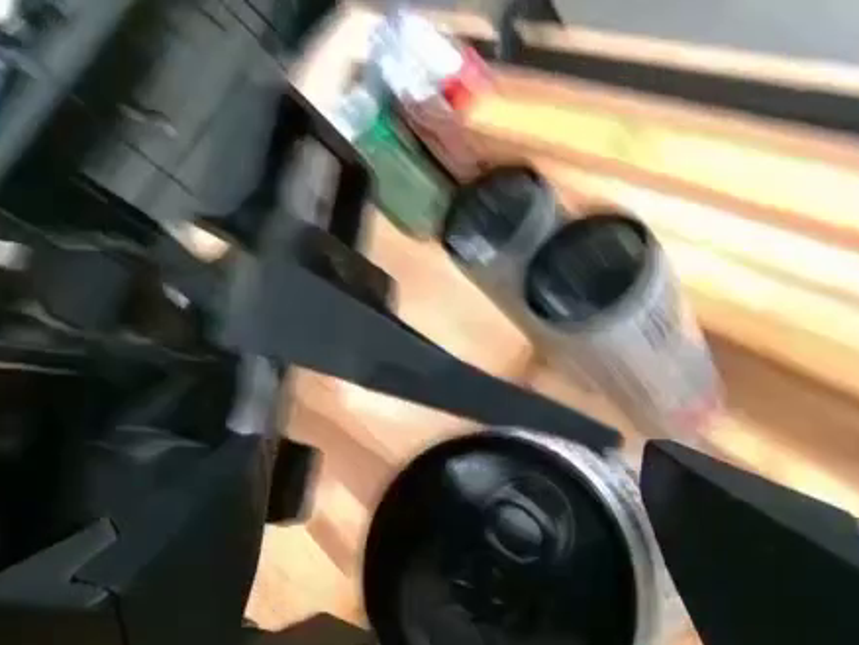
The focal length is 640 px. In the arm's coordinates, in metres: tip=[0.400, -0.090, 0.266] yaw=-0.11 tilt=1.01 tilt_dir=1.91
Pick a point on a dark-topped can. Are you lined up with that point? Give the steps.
Dark-topped can: pixel (506, 571)
Spot straight below the gripper: (519, 486)
Error right in the picture ≈ -0.006 m
Error up in the picture ≈ -0.015 m
Picture right, in the arm's axes = (cos(yaw), sin(yaw)) = (cos(-0.11), sin(-0.11)) = (0.994, -0.110)
Picture up, in the arm's axes = (-sin(yaw), cos(yaw)) = (0.110, 0.994)
Move = error right · picture right + error up · picture up = -0.006 · (0.994, -0.110) + (-0.015) · (0.110, 0.994) = (-0.008, -0.014) m
Goal = tip + move = (0.400, -0.090) + (-0.008, -0.014) = (0.392, -0.104) m
Distance to move = √((-0.008)² + (-0.014)²) = 0.016 m
Lined up (within 0.02 m)? 0.016 < 0.02, so yes
